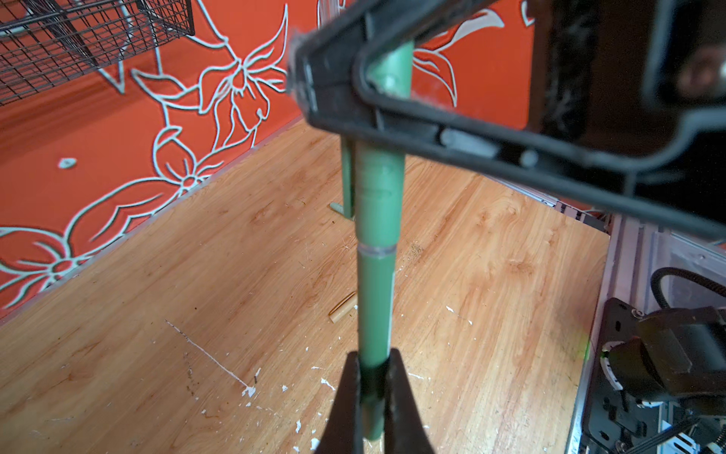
Question: Point (162, 150) is further than point (369, 271) by how much?
A. 0.629 m
B. 0.264 m
C. 0.407 m
Answer: C

Question: Compared with point (150, 251), is point (331, 417) closer to the camera?
A. Yes
B. No
Answer: A

Question: Distance of the stubby green plastic cap @ (379, 197) from the lens?
A. 0.062 m
B. 0.101 m
C. 0.165 m
D. 0.038 m
Answer: A

Question: please estimate depth for the slim green plastic pen @ (376, 306)
A. 0.023 m
B. 0.074 m
C. 0.041 m
D. 0.012 m
Answer: B

Question: How far is point (150, 76) from me, looking through this camera?
A. 1.527 m
B. 0.418 m
C. 0.799 m
Answer: B

